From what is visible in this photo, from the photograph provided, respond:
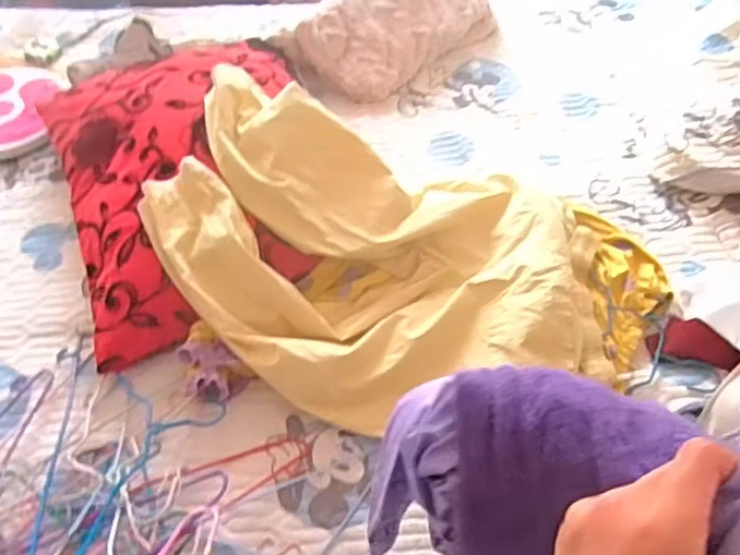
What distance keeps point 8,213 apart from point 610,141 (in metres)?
1.072

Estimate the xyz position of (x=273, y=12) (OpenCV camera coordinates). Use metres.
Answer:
(-0.216, -0.599, 1.494)

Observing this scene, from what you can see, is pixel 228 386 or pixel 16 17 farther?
pixel 16 17

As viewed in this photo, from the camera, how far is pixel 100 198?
3.378 ft

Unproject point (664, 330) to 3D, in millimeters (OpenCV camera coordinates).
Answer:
(429, 78, 947)

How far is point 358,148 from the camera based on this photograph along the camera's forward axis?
1018 millimetres

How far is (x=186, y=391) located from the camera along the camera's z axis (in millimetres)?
917

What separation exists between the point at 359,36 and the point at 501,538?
1122 millimetres

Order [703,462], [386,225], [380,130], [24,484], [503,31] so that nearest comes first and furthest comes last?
[703,462]
[24,484]
[386,225]
[380,130]
[503,31]

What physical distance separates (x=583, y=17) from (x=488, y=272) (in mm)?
817

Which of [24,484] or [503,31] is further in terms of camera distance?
[503,31]

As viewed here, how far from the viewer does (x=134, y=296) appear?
3.139ft

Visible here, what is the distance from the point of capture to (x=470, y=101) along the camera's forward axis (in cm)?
131.6

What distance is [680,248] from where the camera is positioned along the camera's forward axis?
105.9 cm

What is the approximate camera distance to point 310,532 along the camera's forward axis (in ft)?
2.712

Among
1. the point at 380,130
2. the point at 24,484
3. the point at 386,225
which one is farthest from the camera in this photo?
the point at 380,130

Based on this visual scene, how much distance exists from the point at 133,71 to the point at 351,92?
0.399 metres

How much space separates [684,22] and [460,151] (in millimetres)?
578

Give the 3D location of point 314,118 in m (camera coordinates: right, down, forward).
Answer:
(-0.084, -0.246, 1.023)

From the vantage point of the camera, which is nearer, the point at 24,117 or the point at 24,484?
the point at 24,484

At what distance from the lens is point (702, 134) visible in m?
1.094

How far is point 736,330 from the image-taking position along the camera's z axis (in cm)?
90.3

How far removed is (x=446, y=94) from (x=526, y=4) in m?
0.351
